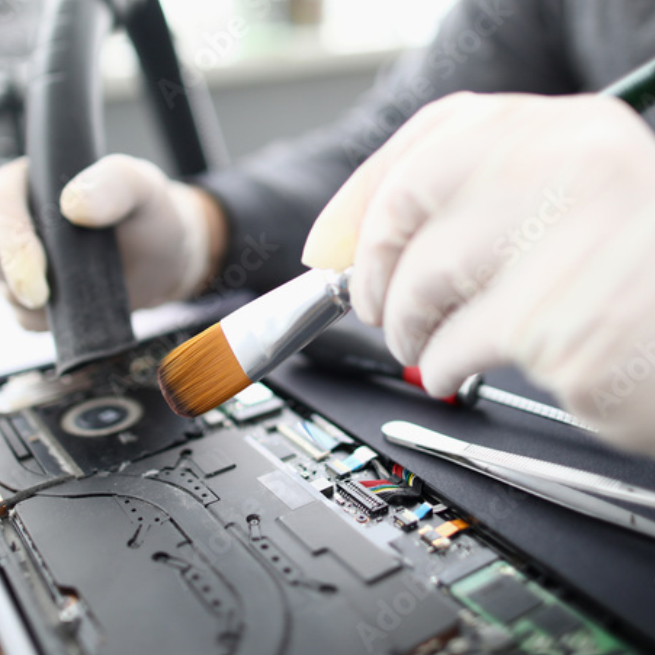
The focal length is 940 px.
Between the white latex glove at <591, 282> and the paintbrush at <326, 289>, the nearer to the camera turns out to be the white latex glove.
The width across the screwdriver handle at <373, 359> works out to 1.5 centimetres.
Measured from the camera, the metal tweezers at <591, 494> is 25.3 centimetres away.
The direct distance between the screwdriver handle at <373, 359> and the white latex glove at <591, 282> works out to 11.7 centimetres.
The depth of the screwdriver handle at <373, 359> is 32.7 centimetres.
